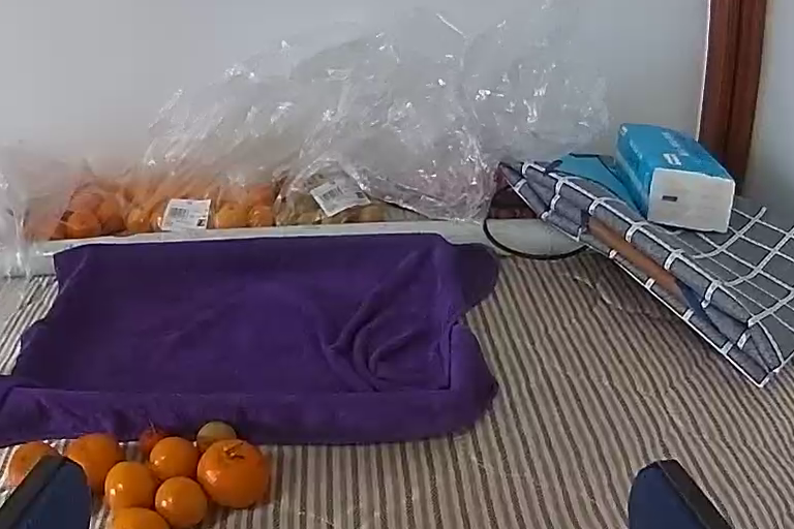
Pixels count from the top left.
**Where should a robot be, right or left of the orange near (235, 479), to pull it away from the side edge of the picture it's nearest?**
right

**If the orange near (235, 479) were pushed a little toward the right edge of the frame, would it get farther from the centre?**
no

